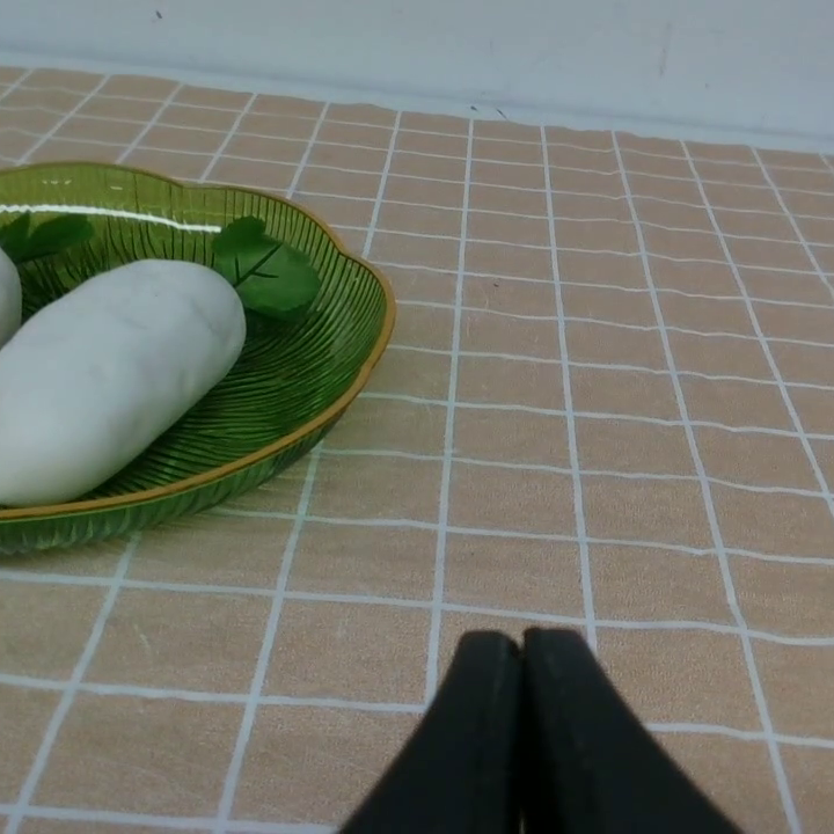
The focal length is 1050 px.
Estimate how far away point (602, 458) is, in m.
0.406
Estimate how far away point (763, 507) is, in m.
0.392
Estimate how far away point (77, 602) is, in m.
0.315
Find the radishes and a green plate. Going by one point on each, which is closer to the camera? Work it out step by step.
Radishes: pixel (12, 358), depth ≈ 33.4 cm
Green plate: pixel (280, 382), depth ≈ 40.7 cm
Compare the depths: 33.4 < 40.7
Closer to the camera: radishes
